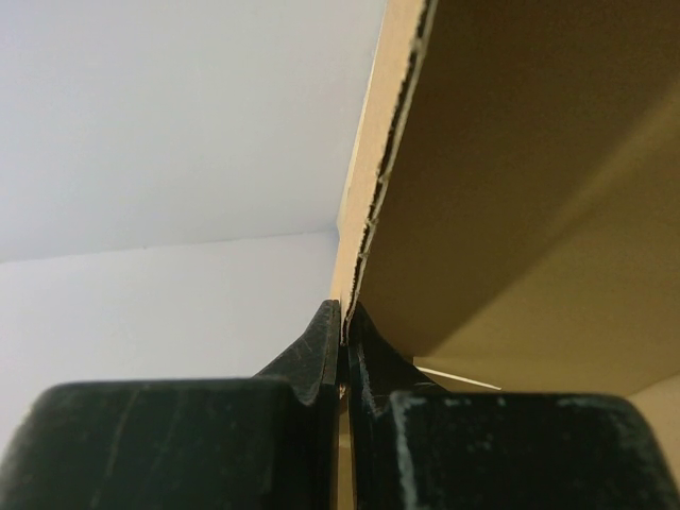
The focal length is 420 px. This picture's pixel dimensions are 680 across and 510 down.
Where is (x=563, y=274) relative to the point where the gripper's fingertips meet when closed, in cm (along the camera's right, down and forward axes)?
(9.9, -1.2, 4.0)

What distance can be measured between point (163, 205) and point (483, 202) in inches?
27.42

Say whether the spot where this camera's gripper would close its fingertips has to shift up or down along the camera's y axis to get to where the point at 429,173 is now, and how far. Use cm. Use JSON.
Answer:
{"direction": "up", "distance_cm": 5.1}

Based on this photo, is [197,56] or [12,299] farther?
[12,299]

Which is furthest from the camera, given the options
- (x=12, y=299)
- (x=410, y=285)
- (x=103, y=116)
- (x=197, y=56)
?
(x=12, y=299)

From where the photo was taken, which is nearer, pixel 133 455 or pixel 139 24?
pixel 133 455

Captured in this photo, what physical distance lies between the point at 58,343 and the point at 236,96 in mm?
526

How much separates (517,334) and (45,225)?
0.804m

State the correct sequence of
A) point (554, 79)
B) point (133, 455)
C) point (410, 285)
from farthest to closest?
point (410, 285)
point (554, 79)
point (133, 455)

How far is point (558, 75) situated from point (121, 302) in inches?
32.10

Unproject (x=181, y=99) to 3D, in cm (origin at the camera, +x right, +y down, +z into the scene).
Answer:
(-22.8, -22.1, 56.6)

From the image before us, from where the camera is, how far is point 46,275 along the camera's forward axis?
30.51 inches

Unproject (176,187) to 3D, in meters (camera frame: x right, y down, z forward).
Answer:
(-0.291, -0.126, 0.707)

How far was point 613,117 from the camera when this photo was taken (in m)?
0.136

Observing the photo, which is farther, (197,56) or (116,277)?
(116,277)

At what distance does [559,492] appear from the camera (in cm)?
2.9

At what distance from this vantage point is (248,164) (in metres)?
0.695

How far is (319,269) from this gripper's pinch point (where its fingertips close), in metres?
0.718

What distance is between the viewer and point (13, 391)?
67.0cm

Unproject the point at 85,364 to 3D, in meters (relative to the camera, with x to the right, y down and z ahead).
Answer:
(-0.448, 0.176, 0.704)

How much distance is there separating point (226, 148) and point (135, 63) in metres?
0.176

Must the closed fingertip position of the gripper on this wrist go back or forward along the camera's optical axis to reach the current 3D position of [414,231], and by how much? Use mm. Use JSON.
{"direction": "forward", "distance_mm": 26}

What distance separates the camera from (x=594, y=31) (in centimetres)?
11.9

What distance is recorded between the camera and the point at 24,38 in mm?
461

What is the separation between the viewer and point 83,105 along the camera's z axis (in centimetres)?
54.2

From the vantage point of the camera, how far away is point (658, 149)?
0.465 ft

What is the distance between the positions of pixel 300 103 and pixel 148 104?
207mm
